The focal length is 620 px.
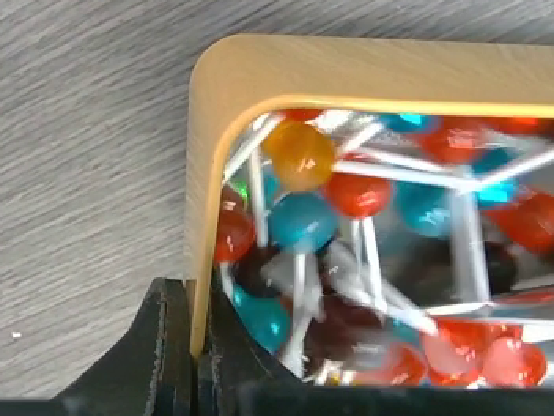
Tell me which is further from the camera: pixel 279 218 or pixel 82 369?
pixel 82 369

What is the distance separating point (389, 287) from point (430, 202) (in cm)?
2.6

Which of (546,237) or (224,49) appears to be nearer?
(224,49)

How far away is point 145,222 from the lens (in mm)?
186

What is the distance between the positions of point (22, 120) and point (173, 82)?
4.6cm

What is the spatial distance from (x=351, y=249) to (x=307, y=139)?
3.4 centimetres

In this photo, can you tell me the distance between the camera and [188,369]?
9.2cm

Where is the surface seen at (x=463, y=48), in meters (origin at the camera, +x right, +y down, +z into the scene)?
(0.045, -0.039, 0.158)

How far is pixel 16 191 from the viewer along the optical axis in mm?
180

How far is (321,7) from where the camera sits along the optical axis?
0.168 metres

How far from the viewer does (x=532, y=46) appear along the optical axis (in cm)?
16.8

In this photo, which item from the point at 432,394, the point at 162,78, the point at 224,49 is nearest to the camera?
the point at 432,394

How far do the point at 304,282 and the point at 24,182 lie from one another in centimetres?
8.9

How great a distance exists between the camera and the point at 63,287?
0.192 metres

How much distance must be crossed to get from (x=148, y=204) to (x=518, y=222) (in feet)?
0.344

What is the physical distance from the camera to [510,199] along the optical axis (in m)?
0.175

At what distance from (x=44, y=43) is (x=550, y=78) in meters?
0.126

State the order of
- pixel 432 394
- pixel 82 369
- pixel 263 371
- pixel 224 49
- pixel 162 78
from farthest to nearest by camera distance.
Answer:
1. pixel 82 369
2. pixel 162 78
3. pixel 224 49
4. pixel 263 371
5. pixel 432 394

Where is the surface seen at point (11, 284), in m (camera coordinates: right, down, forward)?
(-0.085, 0.025, 0.191)

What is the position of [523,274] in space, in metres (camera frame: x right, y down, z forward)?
(0.069, 0.019, 0.182)

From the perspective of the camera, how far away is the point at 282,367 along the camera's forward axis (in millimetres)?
93

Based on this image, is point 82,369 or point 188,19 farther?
point 82,369

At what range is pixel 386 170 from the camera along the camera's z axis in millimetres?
164
